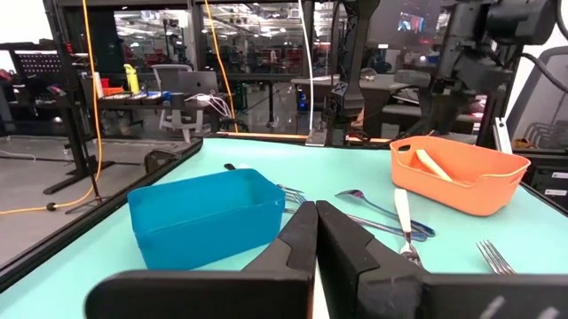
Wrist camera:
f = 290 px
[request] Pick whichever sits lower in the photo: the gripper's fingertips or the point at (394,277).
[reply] the point at (394,277)
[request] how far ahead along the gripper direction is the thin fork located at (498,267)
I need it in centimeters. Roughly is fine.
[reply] 18 centimeters
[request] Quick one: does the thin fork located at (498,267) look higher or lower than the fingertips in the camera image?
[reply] lower
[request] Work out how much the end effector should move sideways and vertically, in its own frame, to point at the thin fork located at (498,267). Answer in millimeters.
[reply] 241 millimeters right and 178 millimeters down
